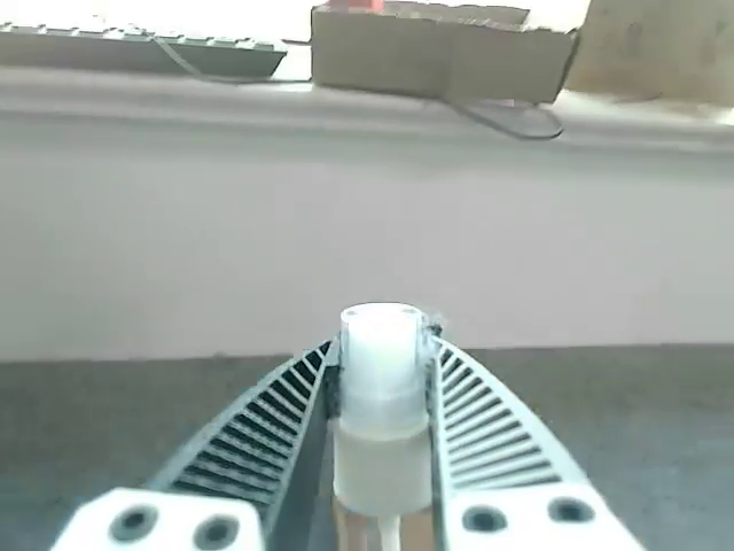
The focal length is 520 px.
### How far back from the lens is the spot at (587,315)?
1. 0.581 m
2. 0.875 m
1. 0.581 m

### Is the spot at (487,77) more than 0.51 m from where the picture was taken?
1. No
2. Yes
1. No

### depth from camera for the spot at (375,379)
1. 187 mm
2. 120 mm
2. 120 mm

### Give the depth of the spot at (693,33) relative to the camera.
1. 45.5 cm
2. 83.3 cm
1. 45.5 cm

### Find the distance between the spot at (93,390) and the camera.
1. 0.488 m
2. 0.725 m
1. 0.488 m

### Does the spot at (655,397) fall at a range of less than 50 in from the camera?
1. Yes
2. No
1. Yes

